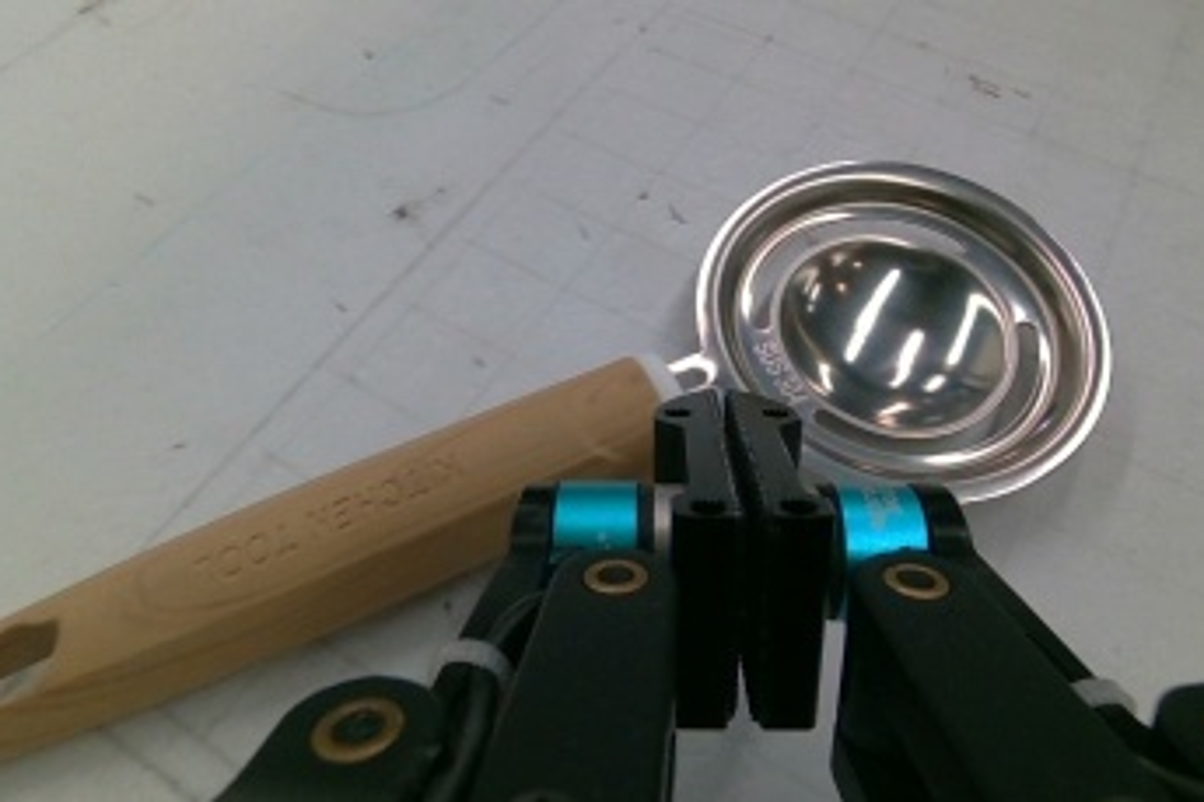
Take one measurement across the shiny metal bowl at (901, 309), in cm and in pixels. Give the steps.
Actual span ~ 7.4 cm
Edge pixels: (697, 299), (1106, 356)
Span in pixels = sqrt((1106 - 697)**2 + (356 - 299)**2) = 413 px
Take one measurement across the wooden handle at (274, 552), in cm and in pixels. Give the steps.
Actual span ~ 2.1 cm
Edge pixels: (254, 504), (311, 640)
Span in pixels = sqrt((311 - 254)**2 + (640 - 504)**2) = 147 px
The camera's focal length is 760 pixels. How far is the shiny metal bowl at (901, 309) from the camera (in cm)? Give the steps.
Distance = focal length * actual span / span in pixels = 760 * 7.4 / 413 = 13.6 cm
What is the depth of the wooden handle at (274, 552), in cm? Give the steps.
Distance = focal length * actual span / span in pixels = 760 * 2.1 / 147 = 10.9 cm
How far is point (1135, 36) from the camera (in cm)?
20.4
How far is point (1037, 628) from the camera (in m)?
0.067
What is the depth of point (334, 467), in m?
0.132
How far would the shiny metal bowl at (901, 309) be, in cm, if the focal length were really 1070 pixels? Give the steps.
Distance = focal length * actual span / span in pixels = 1070 * 7.4 / 413 = 19.2 cm
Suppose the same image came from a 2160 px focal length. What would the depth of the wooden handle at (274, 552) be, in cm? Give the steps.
Distance = focal length * actual span / span in pixels = 2160 * 2.1 / 147 = 30.9 cm
